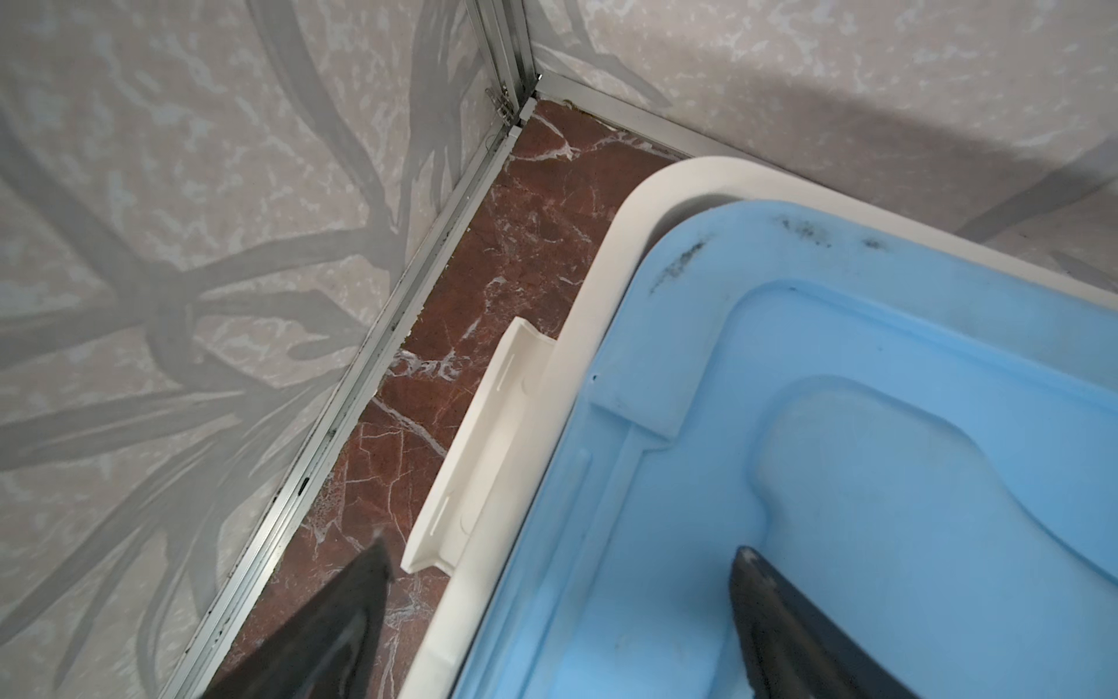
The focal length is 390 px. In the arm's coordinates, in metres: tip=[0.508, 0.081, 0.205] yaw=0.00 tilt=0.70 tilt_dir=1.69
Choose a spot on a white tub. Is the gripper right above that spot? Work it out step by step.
White tub: at (618, 254)
Going straight down, the gripper lands at: (558, 558)
Error right in the picture: about 0.021 m
Error up in the picture: about 0.085 m
Picture right, in the arm's axes = (cos(yaw), sin(yaw)) = (cos(0.00), sin(0.00)) = (1.000, 0.000)
Picture up, in the arm's axes = (-sin(yaw), cos(yaw)) = (0.000, 1.000)
Move = error right * picture right + error up * picture up = 0.021 * (1.000, 0.000) + 0.085 * (0.000, 1.000) = (0.021, 0.085) m
Goal = tip + move = (0.508, 0.081) + (0.021, 0.085) = (0.529, 0.166) m
Distance to move = sqrt(0.021^2 + 0.085^2) = 0.088 m
Lined up (within 0.02 m)? 0.088 >= 0.02, so no
